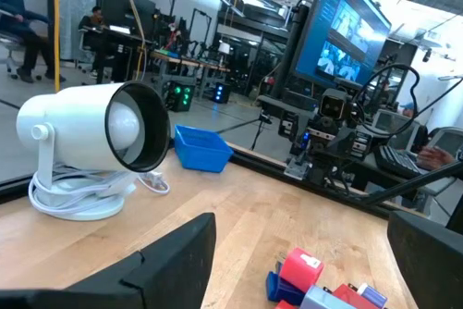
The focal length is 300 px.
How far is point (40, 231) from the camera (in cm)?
33.4
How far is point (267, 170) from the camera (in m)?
0.775
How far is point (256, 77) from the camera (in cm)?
470.3
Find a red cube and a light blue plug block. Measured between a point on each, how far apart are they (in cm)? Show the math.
Red cube: at (302, 267), depth ≈ 32.8 cm
Light blue plug block: at (322, 306), depth ≈ 30.4 cm
Gap across the image ≈ 3.7 cm
Depth gap = 32.8 − 30.4 = 2.4 cm
Straight-line distance = √(gap across the image² + depth gap²) = √(3.7² + 2.4²) = 4.4 cm
